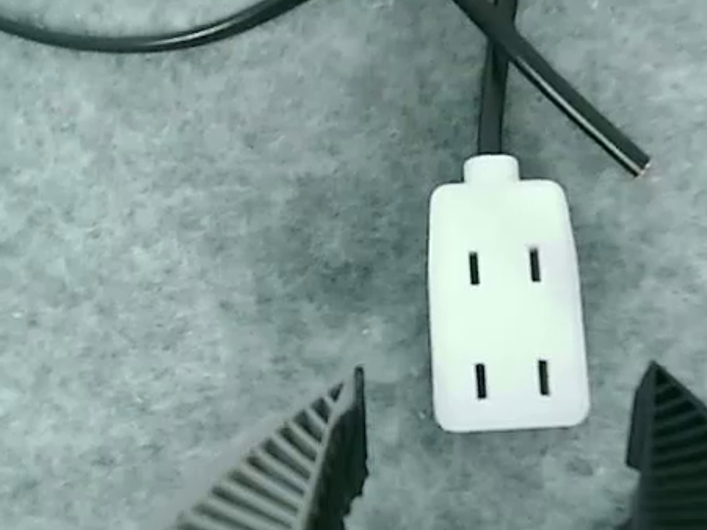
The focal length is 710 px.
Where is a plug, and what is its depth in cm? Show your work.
Pixel: (508, 350)
Opposite edges: (498, 156), (513, 429)
Size in the image = √((513 - 498)² + (429 - 156)²) = 273 px
True size ≈ 5.7 cm
Distance = focal length × true size / size in the image = 710 × 5.7 / 273 = 14.8 cm
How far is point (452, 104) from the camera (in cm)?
16.0
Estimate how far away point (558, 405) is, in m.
0.137
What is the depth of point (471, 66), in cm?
16.0
